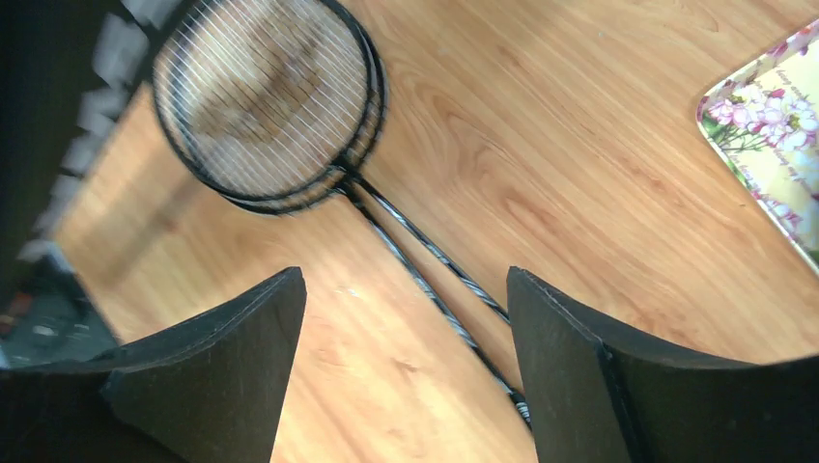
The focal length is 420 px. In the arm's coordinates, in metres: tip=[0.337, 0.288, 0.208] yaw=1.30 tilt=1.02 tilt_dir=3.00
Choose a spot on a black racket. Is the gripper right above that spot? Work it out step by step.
Black racket: pixel (271, 77)
Spot straight below the gripper: (449, 280)
Gap right in the picture ≈ -0.159 m
Gap up in the picture ≈ 0.186 m
Picture right, in the arm's axes = (cos(yaw), sin(yaw)) = (cos(1.30), sin(1.30)) = (0.267, 0.964)
Picture up, in the arm's axes = (-sin(yaw), cos(yaw)) = (-0.964, 0.267)
Move = gap right * picture right + gap up * picture up = -0.159 * (0.267, 0.964) + 0.186 * (-0.964, 0.267) = (-0.222, -0.104) m
New position = tip + move = (0.337, 0.288) + (-0.222, -0.104) = (0.115, 0.184) m
Length of the move = sqrt((-0.222)^2 + (-0.104)^2) = 0.245 m
Lined up (within 0.02 m)? 0.245 >= 0.02, so no
